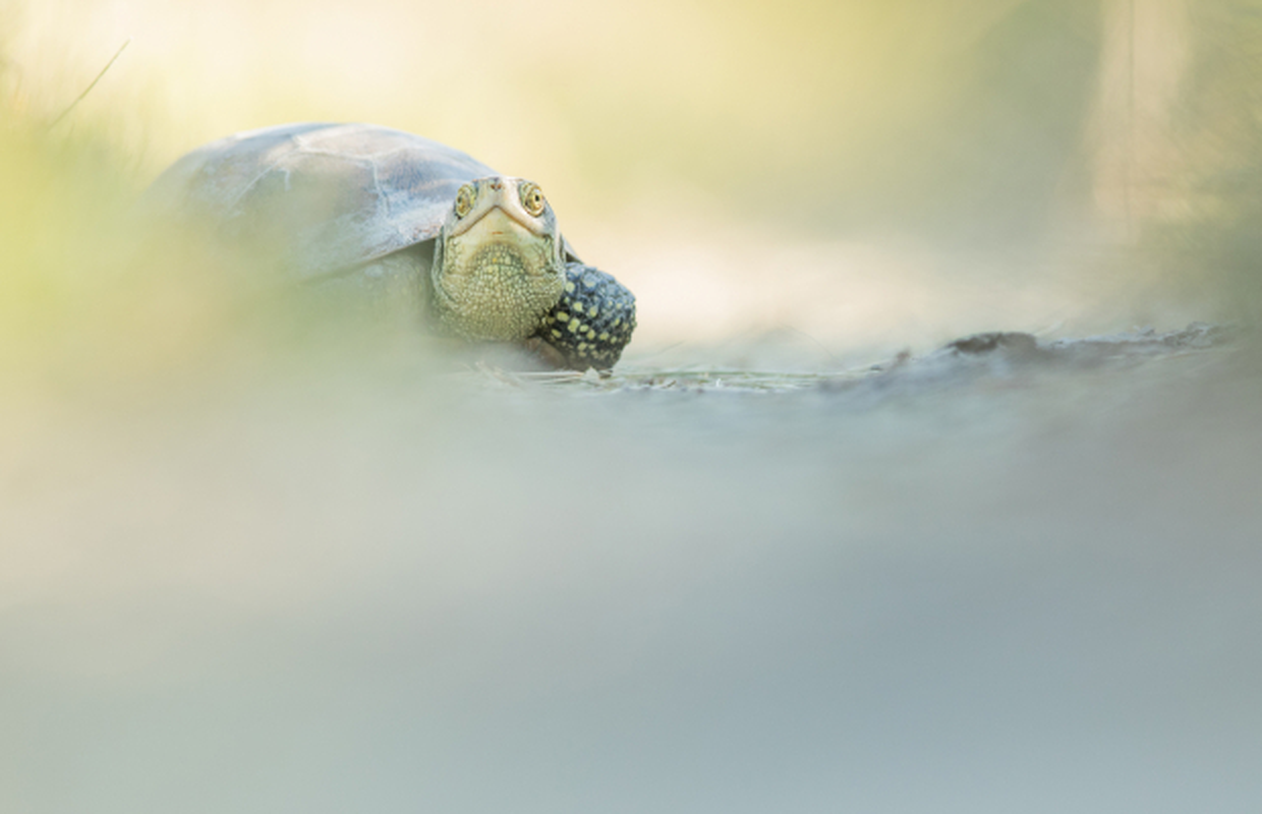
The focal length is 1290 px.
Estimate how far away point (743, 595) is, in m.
0.246
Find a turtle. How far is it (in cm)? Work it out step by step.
Location: (408, 233)
Opposite edges: (184, 155), (632, 318)
Span in the image = sqrt((632 - 184)^2 + (318 - 155)^2) = 477 px
Real span ≈ 15.0 cm
Depth = focal length * real span / span in the image = 1290 * 15.0 / 477 = 40.6 cm
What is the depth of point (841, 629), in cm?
23.8
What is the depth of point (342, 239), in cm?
39.5
